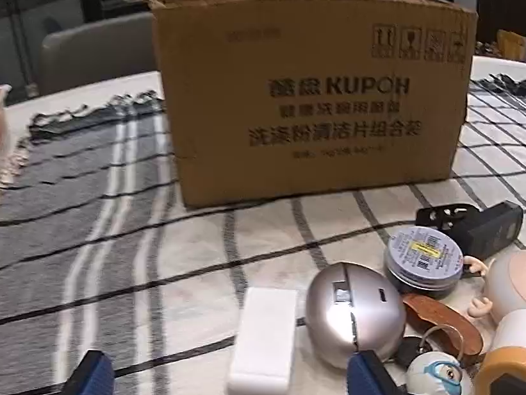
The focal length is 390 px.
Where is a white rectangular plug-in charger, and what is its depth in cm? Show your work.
Pixel: (261, 357)
Opposite edges: (229, 366), (291, 373)
Size in the image = √((291 − 229)² + (373 − 366)²) = 62 px
True size ≈ 2.3 cm
Depth = focal length × true size / size in the image = 390 × 2.3 / 62 = 14.5 cm
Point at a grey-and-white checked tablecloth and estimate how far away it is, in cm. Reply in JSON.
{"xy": [132, 216], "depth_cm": 29.6}
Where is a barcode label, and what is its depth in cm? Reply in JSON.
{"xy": [425, 261], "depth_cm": 20.8}
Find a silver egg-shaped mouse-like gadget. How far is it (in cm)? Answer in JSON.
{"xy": [354, 315], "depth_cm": 17.2}
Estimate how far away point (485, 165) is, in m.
0.322
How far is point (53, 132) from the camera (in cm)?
46.3
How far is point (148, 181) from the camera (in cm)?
33.6
